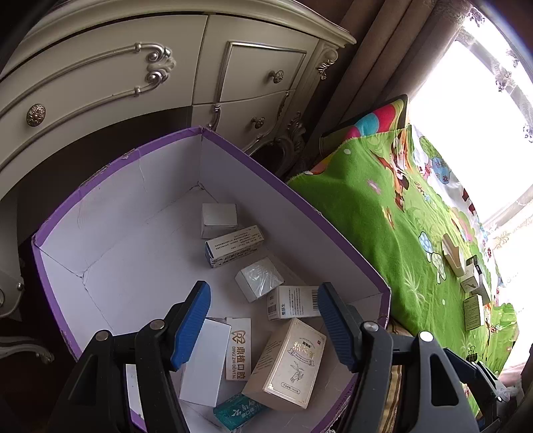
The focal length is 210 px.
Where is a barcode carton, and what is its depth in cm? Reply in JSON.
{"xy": [225, 248], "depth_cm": 24.2}
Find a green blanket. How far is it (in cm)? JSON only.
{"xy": [374, 188], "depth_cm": 22.3}
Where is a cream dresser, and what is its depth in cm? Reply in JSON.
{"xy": [247, 65], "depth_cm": 23.7}
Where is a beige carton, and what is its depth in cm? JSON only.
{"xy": [283, 375], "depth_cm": 15.8}
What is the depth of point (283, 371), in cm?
16.1
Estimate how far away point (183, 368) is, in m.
0.143
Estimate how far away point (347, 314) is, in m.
0.084
